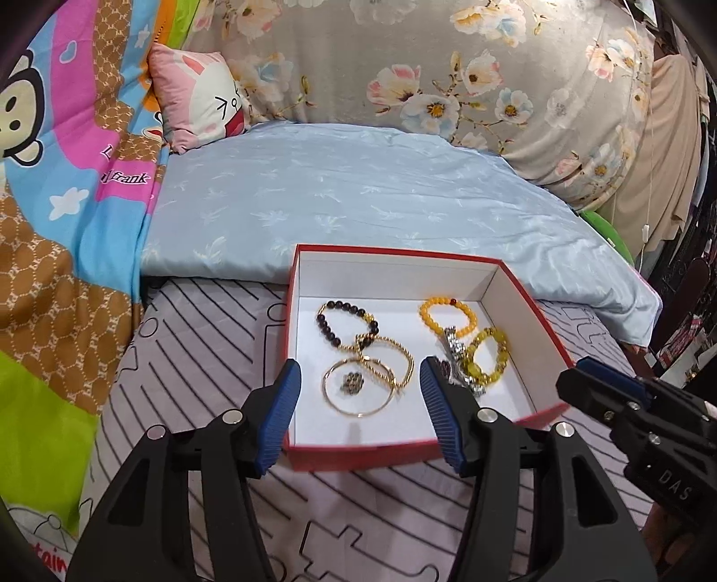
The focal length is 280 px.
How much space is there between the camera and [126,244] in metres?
0.233

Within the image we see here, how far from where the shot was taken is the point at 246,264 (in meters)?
0.265

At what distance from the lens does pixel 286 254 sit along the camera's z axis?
28.1cm

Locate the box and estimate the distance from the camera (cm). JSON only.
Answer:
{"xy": [403, 450], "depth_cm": 13.1}

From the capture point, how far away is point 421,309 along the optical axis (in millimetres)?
294

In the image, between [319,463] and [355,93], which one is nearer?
[319,463]

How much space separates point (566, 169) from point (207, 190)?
127.3 cm

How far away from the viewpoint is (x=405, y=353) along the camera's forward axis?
0.819ft

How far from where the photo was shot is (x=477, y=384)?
0.735 feet

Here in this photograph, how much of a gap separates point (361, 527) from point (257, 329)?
190 mm

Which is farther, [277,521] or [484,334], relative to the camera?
[484,334]

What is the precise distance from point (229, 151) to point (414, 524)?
73.8 centimetres

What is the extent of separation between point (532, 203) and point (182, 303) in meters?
0.900

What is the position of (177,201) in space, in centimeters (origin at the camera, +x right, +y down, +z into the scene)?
(-27.5, -13.6, 33.7)

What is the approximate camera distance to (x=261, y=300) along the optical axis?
10.71 inches

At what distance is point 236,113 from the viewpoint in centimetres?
67.7

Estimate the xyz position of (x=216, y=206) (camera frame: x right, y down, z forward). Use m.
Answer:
(-0.199, -0.118, 0.336)

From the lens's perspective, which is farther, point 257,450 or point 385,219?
point 385,219
